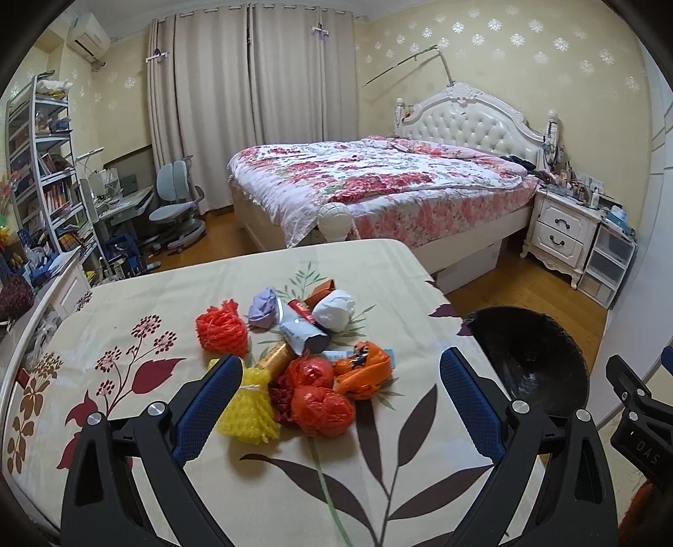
depth of the surface at 374,86
Its depth is about 2653 mm.
How far back from the lens is the floral-covered bed seen at 378,185?
Approximately 809 mm.
Quick sanity check: the white wad seen at 335,309 more than 200 mm out from the camera? True or false?
True
For this image, determine the depth of the red crumpled bag seen at 322,410.
About 172 mm from the camera.
Check whether the grey chair seen at 175,206 lies at a greater depth than the grey wrapper seen at 301,328. True or false?
True
Of the orange bag seen at 363,373 and the cloth-covered table seen at 126,320, which one is farther from the camera?
The cloth-covered table is the farther one.
Is the purple wad seen at 263,305 farther from the camera than the surface at 150,196? True or false?
False
